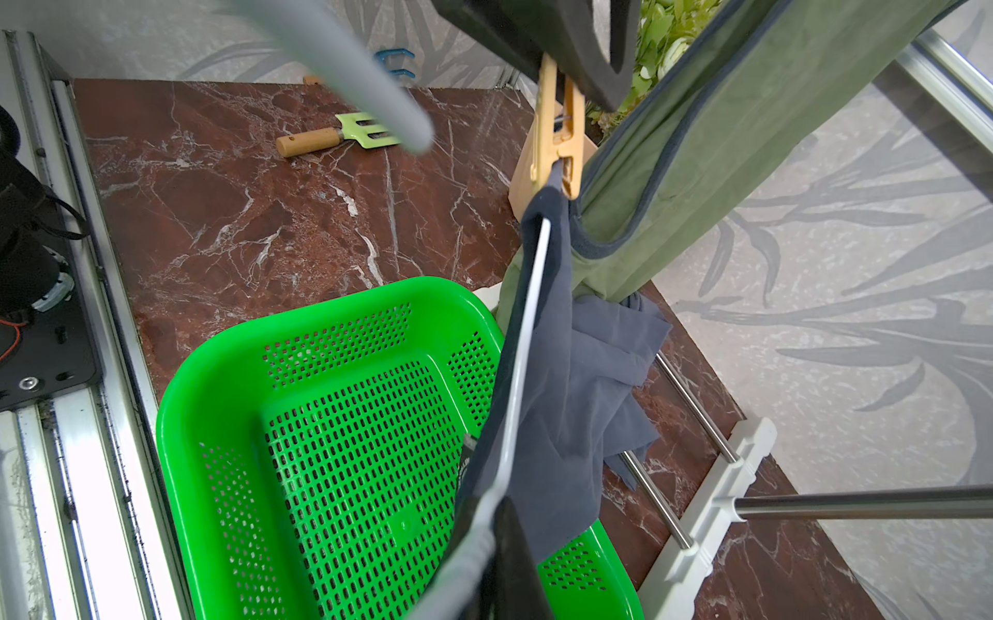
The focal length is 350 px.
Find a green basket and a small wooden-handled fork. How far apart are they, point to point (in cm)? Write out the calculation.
Green basket: at (318, 412), depth ≈ 34.5 cm
Small wooden-handled fork: at (370, 134), depth ≈ 53.0 cm
Gap across the image ≈ 34.4 cm
Depth gap = 53.0 - 34.5 = 18.5 cm
Distance = √(gap across the image² + depth gap²) = √(34.4² + 18.5²) = 39.1 cm
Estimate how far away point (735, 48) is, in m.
0.200
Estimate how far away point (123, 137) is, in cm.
39.1
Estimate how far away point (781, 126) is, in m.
0.321
